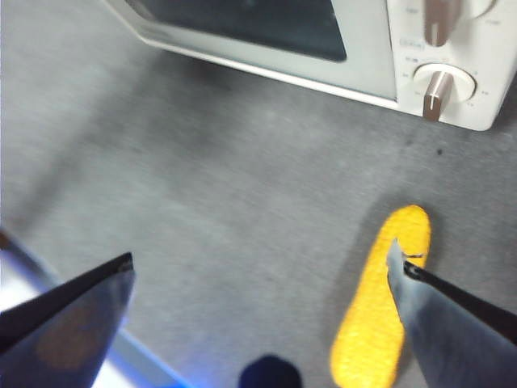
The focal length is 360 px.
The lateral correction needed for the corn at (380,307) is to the right.
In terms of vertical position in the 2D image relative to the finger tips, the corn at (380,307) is further down.
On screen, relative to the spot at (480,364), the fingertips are higher.
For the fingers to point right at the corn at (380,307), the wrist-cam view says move down.
